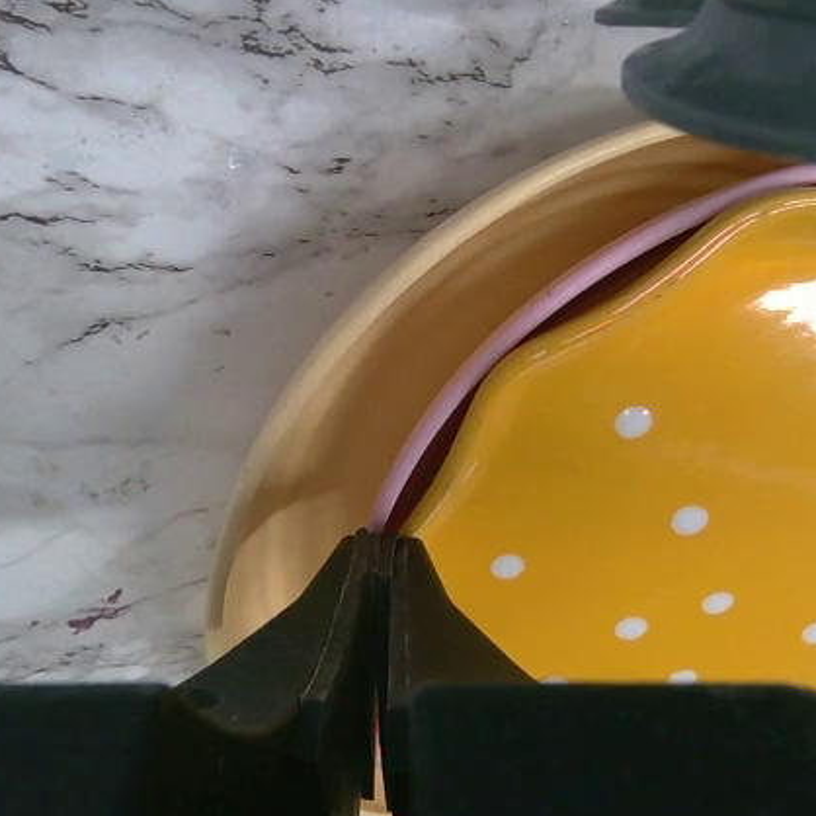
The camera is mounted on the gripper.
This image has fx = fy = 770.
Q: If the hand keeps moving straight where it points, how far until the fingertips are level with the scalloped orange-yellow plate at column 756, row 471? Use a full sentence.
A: Measured along the approach axis, the fingertips are short of the scalloped orange-yellow plate at column 756, row 471 by 0.023m.
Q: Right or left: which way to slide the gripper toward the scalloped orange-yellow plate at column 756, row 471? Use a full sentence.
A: To reach the scalloped orange-yellow plate at column 756, row 471, the hand has to go right.
